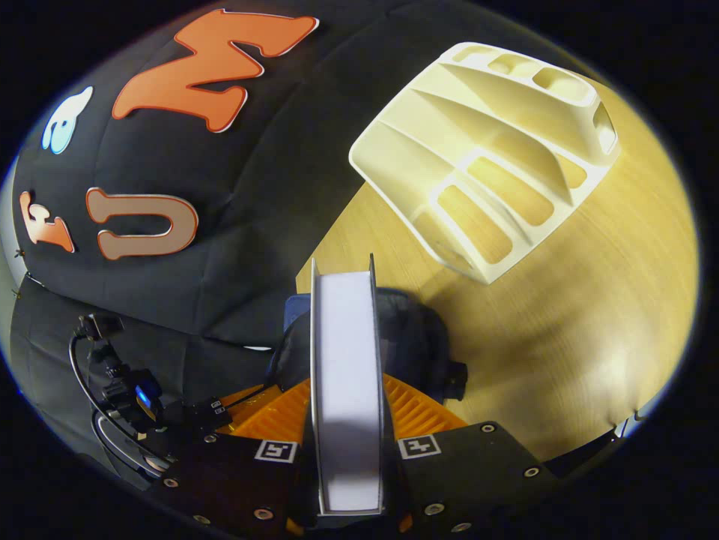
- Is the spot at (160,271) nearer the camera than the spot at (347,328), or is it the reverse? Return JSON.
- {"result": "spot at (347,328)"}
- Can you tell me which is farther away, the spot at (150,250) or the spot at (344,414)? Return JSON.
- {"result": "spot at (150,250)"}
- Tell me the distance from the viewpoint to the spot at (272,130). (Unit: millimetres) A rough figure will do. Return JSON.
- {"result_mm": 396}
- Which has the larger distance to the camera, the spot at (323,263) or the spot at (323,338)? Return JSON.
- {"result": "spot at (323,263)"}
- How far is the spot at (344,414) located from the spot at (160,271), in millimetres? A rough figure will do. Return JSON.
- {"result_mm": 772}
